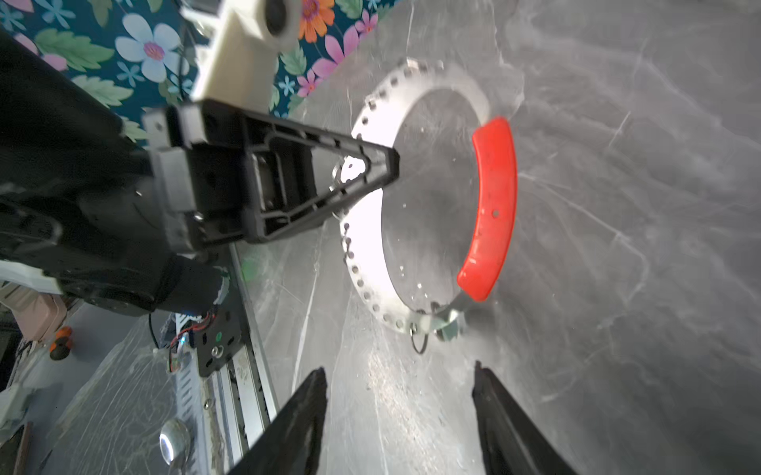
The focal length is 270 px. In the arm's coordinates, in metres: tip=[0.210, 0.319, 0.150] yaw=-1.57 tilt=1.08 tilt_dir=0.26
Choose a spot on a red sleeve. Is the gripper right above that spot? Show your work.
Red sleeve: pixel (494, 206)
Spot straight below the gripper: (474, 394)
Offset right in the image ≈ 0.044 m
Offset up in the image ≈ 0.067 m
Image right, in the arm's axes = (cos(yaw), sin(yaw)) = (cos(-1.57), sin(-1.57)) = (0.001, -1.000)
Image up, in the arm's axes = (-sin(yaw), cos(yaw)) = (1.000, 0.001)
Move = offset right × image right + offset up × image up = 0.044 × (0.001, -1.000) + 0.067 × (1.000, 0.001) = (0.067, -0.044) m
Goal = tip + move = (0.210, 0.319) + (0.067, -0.044) = (0.277, 0.275) m
Distance to move = √(0.067² + (-0.044)²) = 0.080 m
Lined up (within 0.02 m)? 0.080 ≥ 0.02, so no
